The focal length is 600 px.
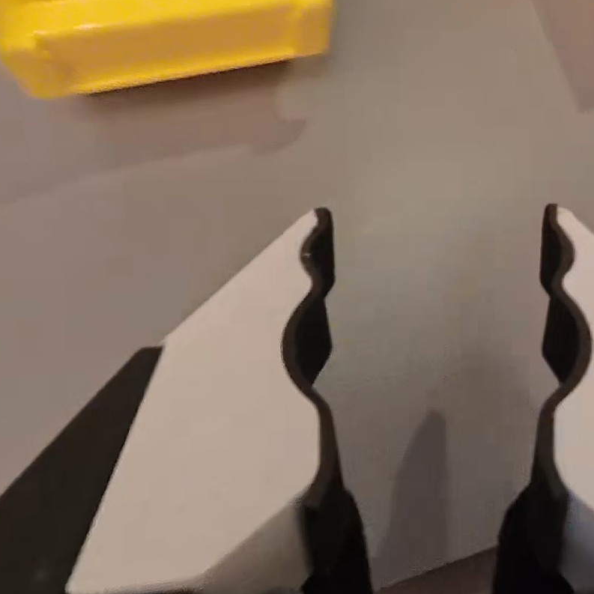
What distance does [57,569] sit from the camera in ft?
0.236

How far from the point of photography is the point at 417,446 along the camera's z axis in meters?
0.204

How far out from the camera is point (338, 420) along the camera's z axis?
20.8cm

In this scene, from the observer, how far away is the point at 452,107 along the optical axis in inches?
9.59

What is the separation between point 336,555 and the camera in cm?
18.8

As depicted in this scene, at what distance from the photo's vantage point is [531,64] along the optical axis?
25.0cm

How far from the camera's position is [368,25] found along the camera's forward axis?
0.842 feet

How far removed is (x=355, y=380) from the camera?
212 millimetres
